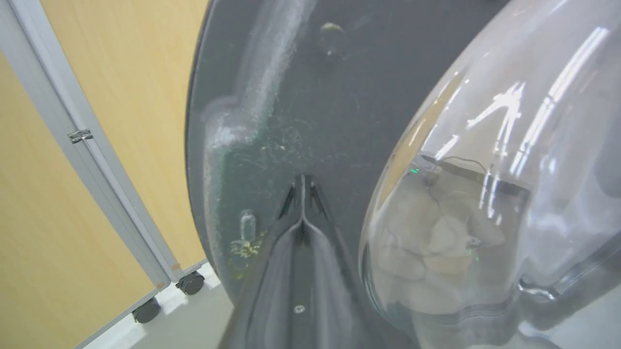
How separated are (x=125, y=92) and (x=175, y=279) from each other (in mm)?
518

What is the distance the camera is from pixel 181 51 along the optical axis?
1.680ft

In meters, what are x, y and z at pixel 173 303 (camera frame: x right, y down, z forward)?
(-0.399, 0.403, 0.689)

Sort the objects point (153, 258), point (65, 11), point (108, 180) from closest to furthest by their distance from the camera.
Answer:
point (65, 11), point (108, 180), point (153, 258)

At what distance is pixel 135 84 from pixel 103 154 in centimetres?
16.1

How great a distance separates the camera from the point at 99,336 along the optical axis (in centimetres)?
57.1

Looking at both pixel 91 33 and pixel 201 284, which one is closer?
pixel 91 33

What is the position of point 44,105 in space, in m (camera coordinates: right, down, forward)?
(-0.474, -0.115, 0.400)

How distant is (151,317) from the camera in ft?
2.141

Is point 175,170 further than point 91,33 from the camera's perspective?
Yes

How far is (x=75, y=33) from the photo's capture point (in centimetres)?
39.7

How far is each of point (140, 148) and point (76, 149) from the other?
0.110 metres

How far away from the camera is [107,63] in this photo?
17.35 inches

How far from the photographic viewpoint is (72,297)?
1.664ft

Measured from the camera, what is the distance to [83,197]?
0.476 metres

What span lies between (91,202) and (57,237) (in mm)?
93

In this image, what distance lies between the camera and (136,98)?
19.23 inches

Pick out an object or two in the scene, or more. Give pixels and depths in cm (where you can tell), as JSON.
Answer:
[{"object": "wooden partition", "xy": [97, 146], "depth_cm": 46.8}, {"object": "glass bowl", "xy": [485, 193]}]
